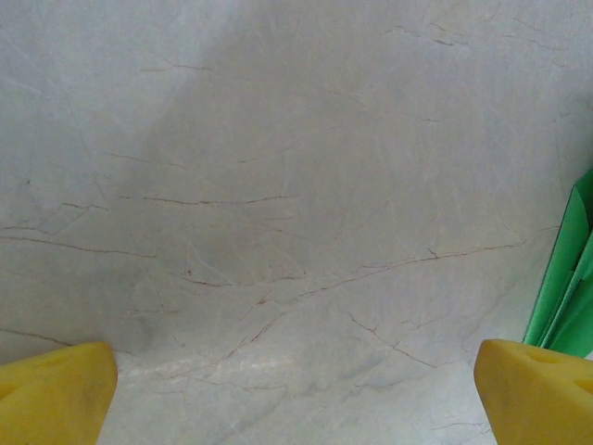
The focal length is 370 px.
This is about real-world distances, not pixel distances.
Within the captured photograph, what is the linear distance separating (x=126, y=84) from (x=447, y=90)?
0.11 meters

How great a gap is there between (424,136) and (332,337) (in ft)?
0.26

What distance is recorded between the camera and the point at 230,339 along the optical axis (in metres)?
0.11

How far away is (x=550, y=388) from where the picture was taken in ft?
0.22

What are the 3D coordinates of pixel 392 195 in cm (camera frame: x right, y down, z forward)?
(3.6, -1.0, 13.0)

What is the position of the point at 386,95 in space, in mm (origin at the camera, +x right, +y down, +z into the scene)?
(32, -43, 122)

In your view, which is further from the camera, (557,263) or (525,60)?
(557,263)

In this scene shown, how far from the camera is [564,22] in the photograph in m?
0.16

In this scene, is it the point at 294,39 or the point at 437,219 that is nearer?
the point at 294,39

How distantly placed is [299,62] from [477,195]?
96 millimetres

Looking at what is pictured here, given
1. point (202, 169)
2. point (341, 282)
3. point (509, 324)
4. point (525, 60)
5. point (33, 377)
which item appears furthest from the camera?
point (509, 324)

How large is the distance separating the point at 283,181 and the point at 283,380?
0.07 metres

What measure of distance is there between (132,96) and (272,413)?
106 millimetres

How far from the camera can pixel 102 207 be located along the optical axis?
0.289 ft

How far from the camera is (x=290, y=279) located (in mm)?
117

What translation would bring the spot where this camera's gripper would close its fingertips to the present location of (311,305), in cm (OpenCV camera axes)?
(0.6, -0.8, 2.9)

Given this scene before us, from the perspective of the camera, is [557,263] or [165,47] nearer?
[165,47]

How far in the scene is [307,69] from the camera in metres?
0.11

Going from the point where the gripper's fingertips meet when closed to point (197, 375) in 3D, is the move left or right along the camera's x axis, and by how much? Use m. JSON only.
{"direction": "left", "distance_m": 0.029}

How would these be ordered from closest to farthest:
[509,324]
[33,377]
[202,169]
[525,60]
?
[33,377]
[202,169]
[525,60]
[509,324]

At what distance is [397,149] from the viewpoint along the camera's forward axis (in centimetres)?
12.8

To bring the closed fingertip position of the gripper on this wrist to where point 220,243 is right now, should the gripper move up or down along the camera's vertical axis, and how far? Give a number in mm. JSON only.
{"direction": "up", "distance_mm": 30}

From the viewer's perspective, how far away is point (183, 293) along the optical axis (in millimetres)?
101

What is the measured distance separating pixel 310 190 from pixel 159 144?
4.6cm

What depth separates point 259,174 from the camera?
106mm

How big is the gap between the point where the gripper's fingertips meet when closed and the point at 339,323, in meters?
0.04

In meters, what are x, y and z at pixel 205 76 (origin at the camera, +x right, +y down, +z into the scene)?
(-0.022, -0.038, 0.094)
